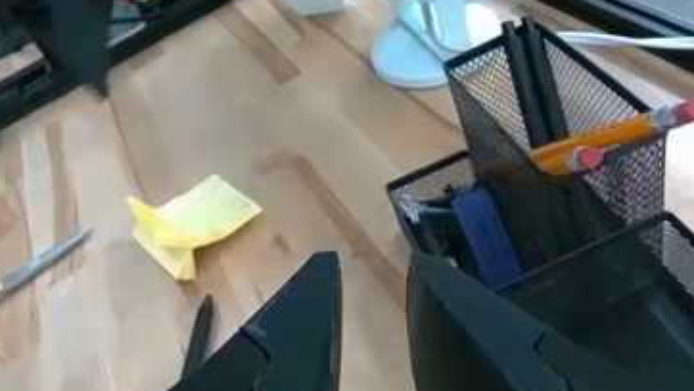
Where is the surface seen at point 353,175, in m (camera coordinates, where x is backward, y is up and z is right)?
(-0.430, 0.014, 0.004)

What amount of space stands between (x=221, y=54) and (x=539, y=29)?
0.374 meters

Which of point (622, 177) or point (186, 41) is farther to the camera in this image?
point (186, 41)

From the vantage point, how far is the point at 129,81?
62.9cm

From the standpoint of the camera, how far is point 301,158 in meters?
0.459

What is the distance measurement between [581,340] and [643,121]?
0.124 metres

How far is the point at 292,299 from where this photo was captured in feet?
0.279

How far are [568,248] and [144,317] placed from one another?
0.263m

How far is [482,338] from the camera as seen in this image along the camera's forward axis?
0.075 metres

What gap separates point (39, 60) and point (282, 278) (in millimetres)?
471

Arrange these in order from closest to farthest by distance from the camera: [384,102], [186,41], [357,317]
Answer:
[357,317]
[384,102]
[186,41]

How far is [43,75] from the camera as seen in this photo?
664 mm

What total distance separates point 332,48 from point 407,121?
137 millimetres

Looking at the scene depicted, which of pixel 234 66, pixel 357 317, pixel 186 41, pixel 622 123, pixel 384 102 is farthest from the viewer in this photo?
pixel 186 41

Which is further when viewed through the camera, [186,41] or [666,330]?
[186,41]

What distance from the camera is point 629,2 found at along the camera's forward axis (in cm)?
43.6

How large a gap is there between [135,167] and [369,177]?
0.215 meters

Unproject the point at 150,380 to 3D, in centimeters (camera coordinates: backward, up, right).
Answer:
(-36.4, -10.8, -11.5)

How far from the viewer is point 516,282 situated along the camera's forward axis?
0.891 feet

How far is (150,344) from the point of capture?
382 millimetres

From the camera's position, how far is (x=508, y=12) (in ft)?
1.639

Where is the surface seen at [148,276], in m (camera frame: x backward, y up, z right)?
(-0.423, -0.055, -0.136)

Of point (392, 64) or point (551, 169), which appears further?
point (392, 64)
